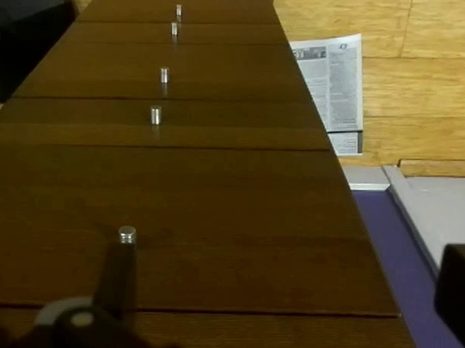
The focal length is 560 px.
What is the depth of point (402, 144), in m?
1.329
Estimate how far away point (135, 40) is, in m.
0.853
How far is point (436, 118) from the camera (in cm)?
129.3
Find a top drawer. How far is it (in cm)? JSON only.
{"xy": [142, 8], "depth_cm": 102.9}
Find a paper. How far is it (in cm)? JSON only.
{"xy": [329, 56], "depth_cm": 122.2}
